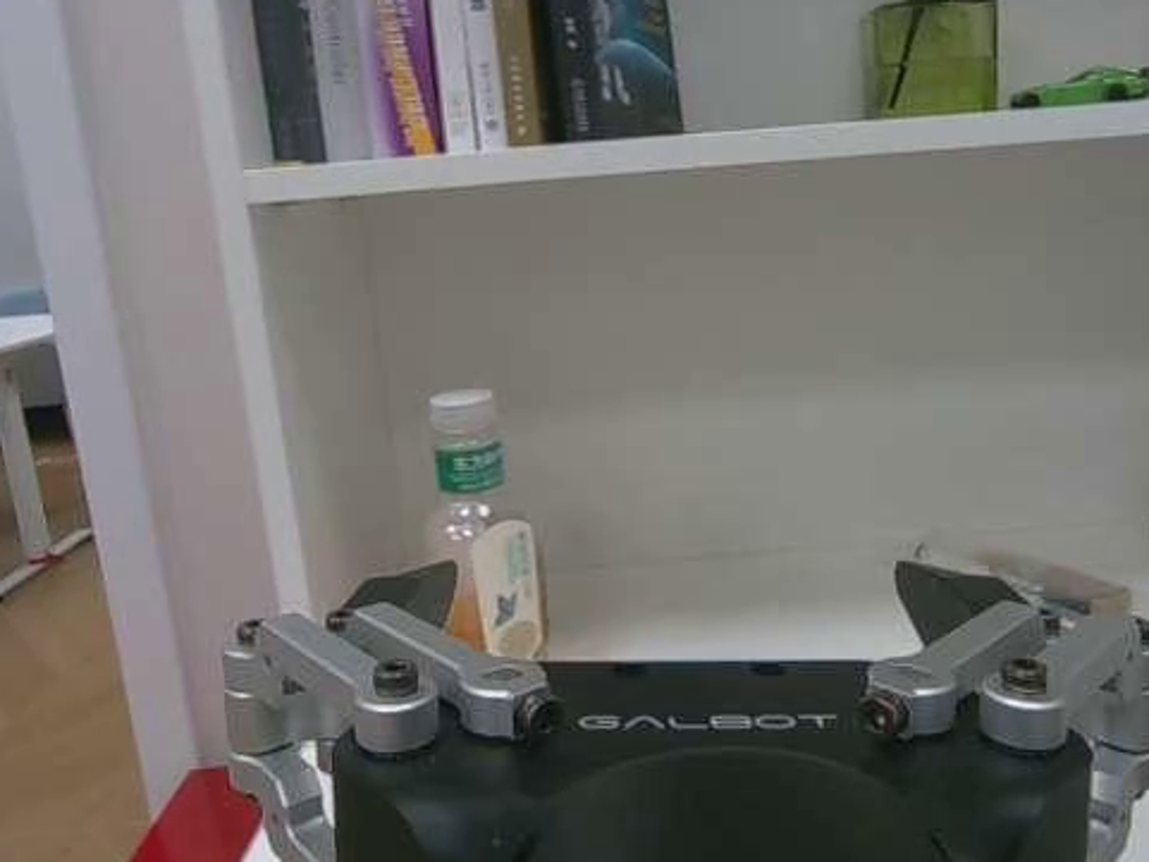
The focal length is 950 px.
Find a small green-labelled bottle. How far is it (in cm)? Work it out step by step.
Pixel: (930, 46)
Opposite edges: (865, 38), (997, 38)
Size in the image = 997 - 865 = 132 px
Actual size ~ 9.6 cm
Distance from the camera = focal length * actual size / size in the image = 950 * 9.6 / 132 = 69.1 cm
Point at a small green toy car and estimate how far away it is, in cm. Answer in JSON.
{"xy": [1095, 87], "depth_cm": 53.2}
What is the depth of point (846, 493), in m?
0.800
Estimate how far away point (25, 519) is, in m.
2.987
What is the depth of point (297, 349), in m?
0.565
